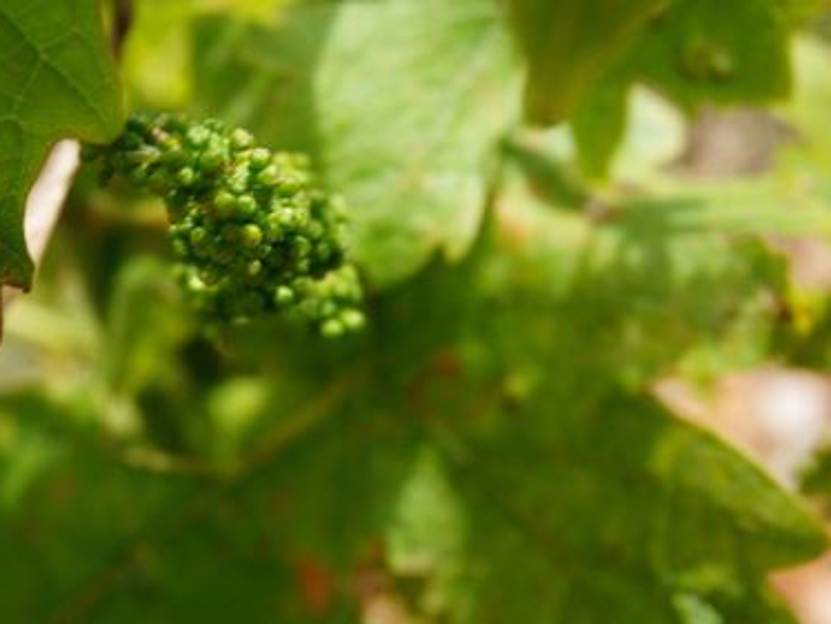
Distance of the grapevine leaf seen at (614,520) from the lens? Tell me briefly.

About 0.485m from the camera.

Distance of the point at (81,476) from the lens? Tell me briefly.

About 0.593m from the camera.

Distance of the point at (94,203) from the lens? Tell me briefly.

About 0.596m from the camera.

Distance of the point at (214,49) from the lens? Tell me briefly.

About 0.571m from the camera.

